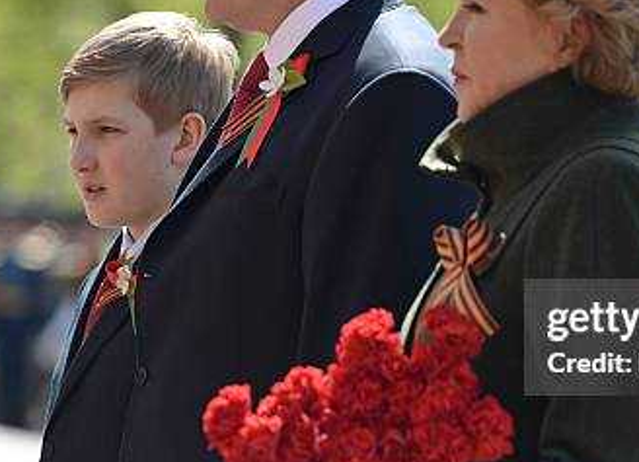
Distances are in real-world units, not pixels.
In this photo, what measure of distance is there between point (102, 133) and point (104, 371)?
0.59m

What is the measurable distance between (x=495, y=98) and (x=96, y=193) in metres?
2.10

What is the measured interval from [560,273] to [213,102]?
2.68 metres

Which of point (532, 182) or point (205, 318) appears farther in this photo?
point (205, 318)

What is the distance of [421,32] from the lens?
7.51 meters

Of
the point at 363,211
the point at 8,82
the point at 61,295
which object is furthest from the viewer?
the point at 8,82

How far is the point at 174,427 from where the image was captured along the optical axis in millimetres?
7343

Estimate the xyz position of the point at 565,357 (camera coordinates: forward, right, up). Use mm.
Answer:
(5888, 283, -145)

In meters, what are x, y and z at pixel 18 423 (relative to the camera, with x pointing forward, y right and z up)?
(42.07, -2.46, -1.58)

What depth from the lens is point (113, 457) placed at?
7733mm

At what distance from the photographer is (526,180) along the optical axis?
610cm

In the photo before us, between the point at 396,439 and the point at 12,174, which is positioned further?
the point at 12,174

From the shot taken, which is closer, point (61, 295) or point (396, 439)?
point (396, 439)

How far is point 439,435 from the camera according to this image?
5735 mm

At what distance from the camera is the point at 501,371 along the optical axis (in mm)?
6010

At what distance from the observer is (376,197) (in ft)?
23.0

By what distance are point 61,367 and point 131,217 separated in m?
0.29

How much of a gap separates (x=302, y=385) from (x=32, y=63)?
53.8 m

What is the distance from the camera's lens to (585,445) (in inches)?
227

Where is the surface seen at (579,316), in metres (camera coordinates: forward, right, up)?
(5.87, 0.30, -0.10)

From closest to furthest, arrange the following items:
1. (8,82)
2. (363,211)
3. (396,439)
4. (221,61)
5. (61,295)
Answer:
1. (396,439)
2. (363,211)
3. (221,61)
4. (61,295)
5. (8,82)

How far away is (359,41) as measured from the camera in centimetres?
744

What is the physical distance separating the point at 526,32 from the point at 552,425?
529 millimetres
